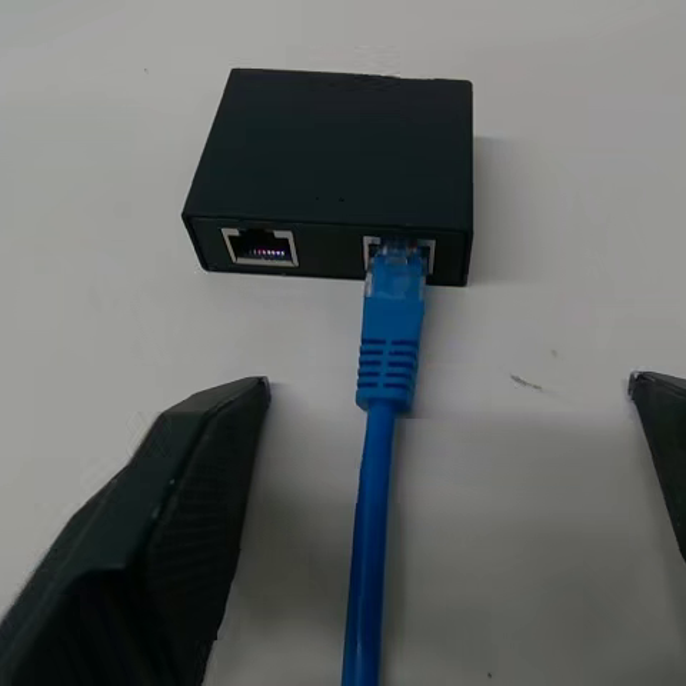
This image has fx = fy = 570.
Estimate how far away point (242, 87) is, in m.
0.114
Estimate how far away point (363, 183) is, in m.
0.102
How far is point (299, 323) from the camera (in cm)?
10.9
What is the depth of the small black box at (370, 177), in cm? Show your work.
True span ~ 5.1 cm
Edges: (197, 167), (472, 183)
Span in pixels = sqrt((472 - 197)**2 + (183 - 167)**2) = 275 px
Distance = focal length * true span / span in pixels = 570 * 5.1 / 275 = 10.6 cm
